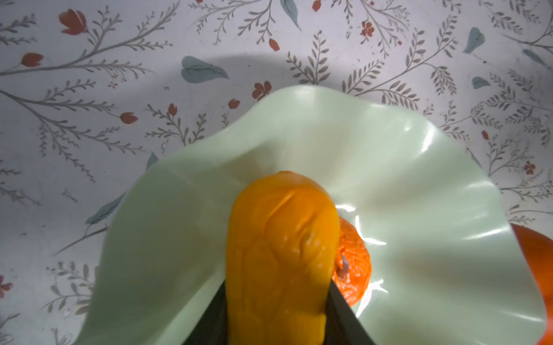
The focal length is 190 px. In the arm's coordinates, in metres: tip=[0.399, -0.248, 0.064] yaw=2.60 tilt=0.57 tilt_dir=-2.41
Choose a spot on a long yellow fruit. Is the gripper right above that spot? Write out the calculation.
Long yellow fruit: pixel (281, 254)
Where the gripper would land: (275, 284)
Gap right in the image ~ -0.004 m
Gap up in the image ~ 0.023 m
Image right, in the arm's axes = (cos(yaw), sin(yaw)) = (cos(2.60), sin(2.60)) = (-0.857, 0.516)
Image up, in the arm's axes = (-sin(yaw), cos(yaw)) = (-0.516, -0.857)
Move = gap right * image right + gap up * image up = -0.004 * (-0.857, 0.516) + 0.023 * (-0.516, -0.857) = (-0.008, -0.022) m
Goal = tip + move = (0.399, -0.248) + (-0.008, -0.022) = (0.391, -0.270) m
Distance to move = sqrt((-0.008)**2 + (-0.022)**2) = 0.023 m
Lined up (within 0.02 m)? 0.023 >= 0.02, so no
